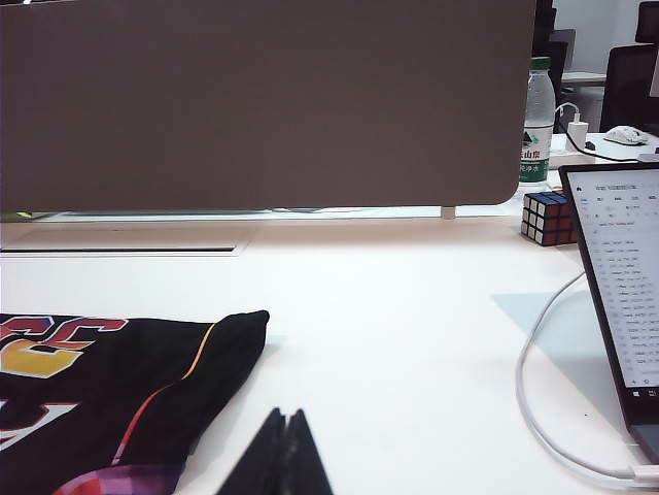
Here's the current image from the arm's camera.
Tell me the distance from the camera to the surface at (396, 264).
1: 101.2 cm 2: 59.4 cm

2

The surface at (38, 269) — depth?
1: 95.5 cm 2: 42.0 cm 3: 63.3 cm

3

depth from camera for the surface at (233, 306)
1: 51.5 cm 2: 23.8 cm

1

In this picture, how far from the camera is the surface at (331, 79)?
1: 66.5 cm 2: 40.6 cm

1

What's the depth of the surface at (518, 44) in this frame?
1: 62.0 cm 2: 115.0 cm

1

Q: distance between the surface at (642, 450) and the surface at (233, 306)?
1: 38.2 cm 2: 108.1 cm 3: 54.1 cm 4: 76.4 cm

1

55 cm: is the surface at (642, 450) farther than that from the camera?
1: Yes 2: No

2

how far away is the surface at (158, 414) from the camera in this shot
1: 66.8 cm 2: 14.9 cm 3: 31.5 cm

3

